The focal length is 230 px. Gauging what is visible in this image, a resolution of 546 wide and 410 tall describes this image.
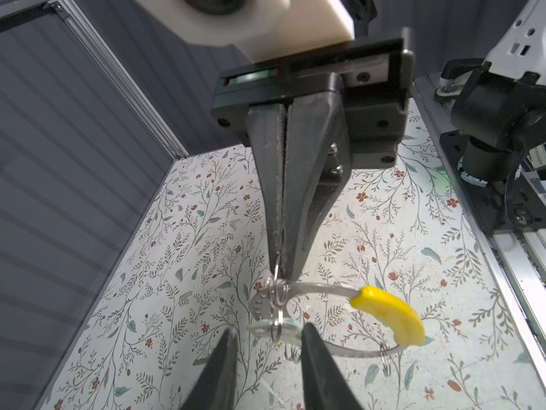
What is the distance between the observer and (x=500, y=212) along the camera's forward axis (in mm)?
316

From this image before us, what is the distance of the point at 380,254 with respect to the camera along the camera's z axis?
13.76 inches

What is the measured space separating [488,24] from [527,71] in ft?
1.204

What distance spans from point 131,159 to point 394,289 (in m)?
0.722

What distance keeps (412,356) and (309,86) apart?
30.3 cm

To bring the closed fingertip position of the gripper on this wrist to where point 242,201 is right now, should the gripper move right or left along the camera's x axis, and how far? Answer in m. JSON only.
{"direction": "left", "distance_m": 0.068}

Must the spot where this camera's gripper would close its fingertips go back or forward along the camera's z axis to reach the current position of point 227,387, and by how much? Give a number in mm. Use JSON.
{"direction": "back", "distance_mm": 21}

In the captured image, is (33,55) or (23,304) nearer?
(23,304)

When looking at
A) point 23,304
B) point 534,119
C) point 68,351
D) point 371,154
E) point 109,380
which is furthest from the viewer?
point 68,351

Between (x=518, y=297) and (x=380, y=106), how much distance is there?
0.315m

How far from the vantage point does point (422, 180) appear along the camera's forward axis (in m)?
0.396

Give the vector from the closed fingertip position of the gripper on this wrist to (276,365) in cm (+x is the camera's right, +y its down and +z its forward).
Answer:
(0.8, 15.1, 21.5)

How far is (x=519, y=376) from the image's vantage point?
9.09 inches

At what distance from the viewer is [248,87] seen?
0.123 metres

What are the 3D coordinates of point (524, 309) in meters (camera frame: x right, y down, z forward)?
(0.283, 0.109, 0.264)

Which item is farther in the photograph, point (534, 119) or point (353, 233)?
point (353, 233)

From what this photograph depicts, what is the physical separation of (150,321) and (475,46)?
0.848 metres

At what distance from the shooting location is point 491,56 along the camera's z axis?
0.858 feet

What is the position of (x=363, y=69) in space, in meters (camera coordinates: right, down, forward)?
(0.040, -0.057, 0.104)

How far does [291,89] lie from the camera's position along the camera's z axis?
0.362 feet

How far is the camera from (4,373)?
1.294ft

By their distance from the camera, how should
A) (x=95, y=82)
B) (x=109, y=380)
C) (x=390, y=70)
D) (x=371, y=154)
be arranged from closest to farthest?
(x=390, y=70) → (x=371, y=154) → (x=109, y=380) → (x=95, y=82)

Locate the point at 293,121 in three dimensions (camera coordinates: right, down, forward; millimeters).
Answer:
(9, -36, 107)

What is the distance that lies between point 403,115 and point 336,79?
0.126ft

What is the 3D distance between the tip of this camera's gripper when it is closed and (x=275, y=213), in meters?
0.050

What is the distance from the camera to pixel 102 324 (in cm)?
46.1

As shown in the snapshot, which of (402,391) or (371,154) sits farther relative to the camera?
(402,391)
